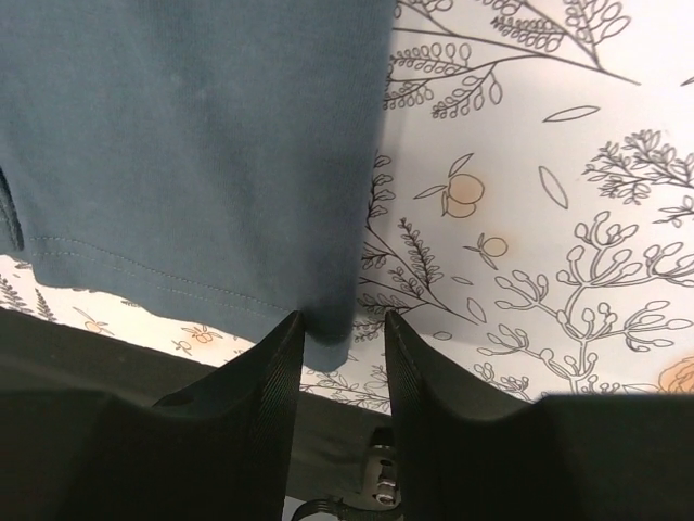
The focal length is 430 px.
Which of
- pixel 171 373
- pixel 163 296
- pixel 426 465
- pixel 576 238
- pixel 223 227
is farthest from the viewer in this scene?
pixel 171 373

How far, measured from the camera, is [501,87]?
9.6cm

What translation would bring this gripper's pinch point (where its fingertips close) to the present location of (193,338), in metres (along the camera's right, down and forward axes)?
(-0.067, 0.013, 0.041)

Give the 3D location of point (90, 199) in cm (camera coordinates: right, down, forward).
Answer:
(-8.9, -2.3, 14.6)

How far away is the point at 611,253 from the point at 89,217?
0.551ft

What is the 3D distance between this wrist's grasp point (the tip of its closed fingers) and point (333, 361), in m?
0.023

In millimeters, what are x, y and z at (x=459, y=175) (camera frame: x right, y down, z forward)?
(29, -23, 111)

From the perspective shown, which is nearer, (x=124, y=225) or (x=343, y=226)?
(x=343, y=226)

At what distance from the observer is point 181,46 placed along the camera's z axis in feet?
0.341

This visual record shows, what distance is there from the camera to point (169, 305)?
0.170 m

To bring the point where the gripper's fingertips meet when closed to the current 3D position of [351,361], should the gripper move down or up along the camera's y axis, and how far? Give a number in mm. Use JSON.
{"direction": "down", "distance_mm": 19}

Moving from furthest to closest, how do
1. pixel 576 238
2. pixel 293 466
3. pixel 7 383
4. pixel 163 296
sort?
1. pixel 7 383
2. pixel 293 466
3. pixel 163 296
4. pixel 576 238

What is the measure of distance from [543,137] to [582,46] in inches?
0.78

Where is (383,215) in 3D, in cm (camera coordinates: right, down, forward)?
(1.0, -1.5, 12.4)

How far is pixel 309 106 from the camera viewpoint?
105 millimetres

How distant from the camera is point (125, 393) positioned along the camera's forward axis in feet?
0.792

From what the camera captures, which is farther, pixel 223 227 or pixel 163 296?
pixel 163 296

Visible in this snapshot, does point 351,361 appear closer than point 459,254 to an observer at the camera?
No

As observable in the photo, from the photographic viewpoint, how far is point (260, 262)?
141 millimetres

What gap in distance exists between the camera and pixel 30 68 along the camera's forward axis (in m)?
0.119

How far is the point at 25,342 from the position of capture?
0.776ft

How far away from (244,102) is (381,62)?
0.120 feet

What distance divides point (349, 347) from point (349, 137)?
0.083 metres

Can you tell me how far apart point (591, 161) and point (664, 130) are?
0.015 metres

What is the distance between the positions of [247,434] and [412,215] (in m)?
0.077

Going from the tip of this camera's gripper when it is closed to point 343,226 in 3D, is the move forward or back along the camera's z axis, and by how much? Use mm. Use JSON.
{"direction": "back", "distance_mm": 26}

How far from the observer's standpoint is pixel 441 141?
0.350 ft
